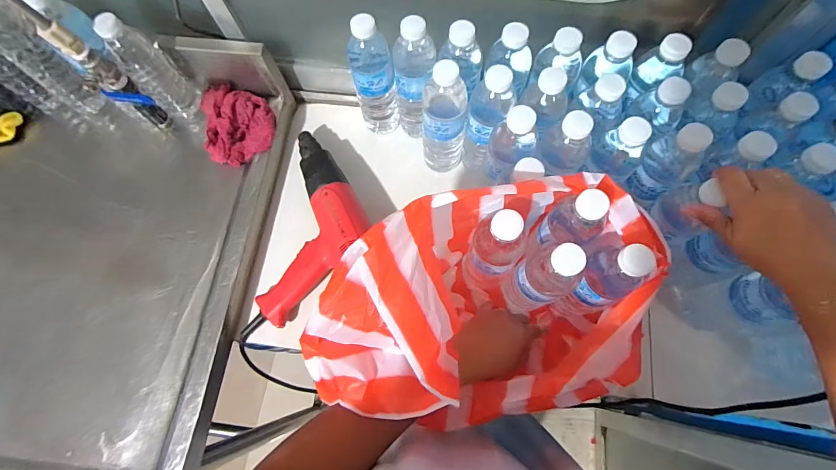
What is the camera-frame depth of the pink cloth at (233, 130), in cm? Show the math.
Opposite edges: (230, 84), (230, 166)
Real size across the line of sight: about 13.0 cm
Size in the image = 166 - 84 = 82 px
Focal length: about 390 px
Distance from the camera = focal length * real size / size in the image = 390 * 13.0 / 82 = 61.8 cm
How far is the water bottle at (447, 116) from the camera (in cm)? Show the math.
Opposite edges: (446, 59), (442, 172)
Real size across the line of sight: about 16.2 cm
Size in the image = sqrt((446 - 442)^2 + (172 - 59)^2) = 113 px
Distance from the camera = focal length * real size / size in the image = 390 * 16.2 / 113 = 55.9 cm
